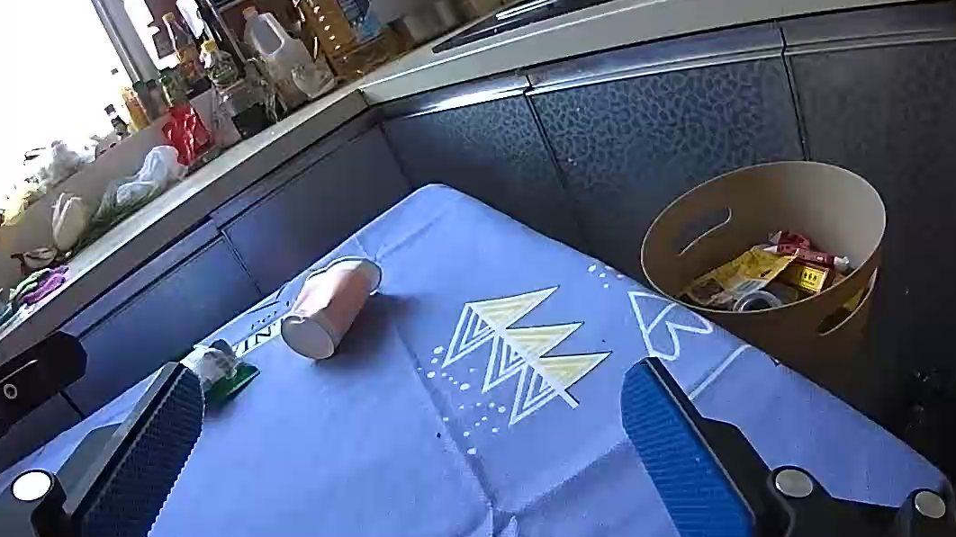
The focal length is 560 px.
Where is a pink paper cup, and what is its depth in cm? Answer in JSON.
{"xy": [333, 297], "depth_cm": 45.8}
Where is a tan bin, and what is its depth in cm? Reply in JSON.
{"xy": [728, 215], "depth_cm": 47.7}
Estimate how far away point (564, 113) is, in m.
0.729
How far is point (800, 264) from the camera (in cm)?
37.3
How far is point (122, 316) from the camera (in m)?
0.803
